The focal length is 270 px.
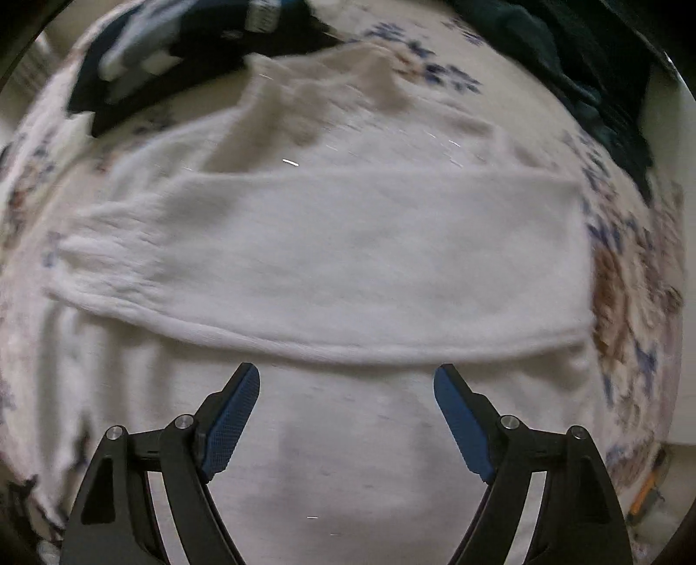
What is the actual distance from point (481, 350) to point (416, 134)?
17.1 centimetres

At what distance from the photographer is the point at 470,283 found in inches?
6.56

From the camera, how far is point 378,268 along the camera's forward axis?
169 millimetres

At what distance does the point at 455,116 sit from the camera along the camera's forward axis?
0.640ft

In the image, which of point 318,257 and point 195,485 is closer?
point 195,485

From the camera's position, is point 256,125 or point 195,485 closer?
point 195,485

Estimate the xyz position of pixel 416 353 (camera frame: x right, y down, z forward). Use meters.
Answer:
(0.038, 0.038, 0.157)

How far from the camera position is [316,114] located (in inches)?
7.32

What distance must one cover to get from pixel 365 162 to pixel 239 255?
110 mm

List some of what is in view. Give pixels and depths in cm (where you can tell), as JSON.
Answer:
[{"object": "patterned bedspread", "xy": [630, 270]}, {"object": "white knitted garment", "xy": [348, 260], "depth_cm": 16.8}, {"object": "dark teal garment", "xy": [587, 65]}]

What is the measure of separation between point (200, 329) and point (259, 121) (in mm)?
167

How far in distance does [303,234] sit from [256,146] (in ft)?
0.291

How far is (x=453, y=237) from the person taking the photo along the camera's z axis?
0.170m

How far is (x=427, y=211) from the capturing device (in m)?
0.173

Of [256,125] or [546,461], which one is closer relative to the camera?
[546,461]

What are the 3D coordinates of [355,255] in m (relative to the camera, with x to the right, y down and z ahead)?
(0.001, -0.023, 0.169)

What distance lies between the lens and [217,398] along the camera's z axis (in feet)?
0.270

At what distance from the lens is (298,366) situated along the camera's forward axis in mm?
159
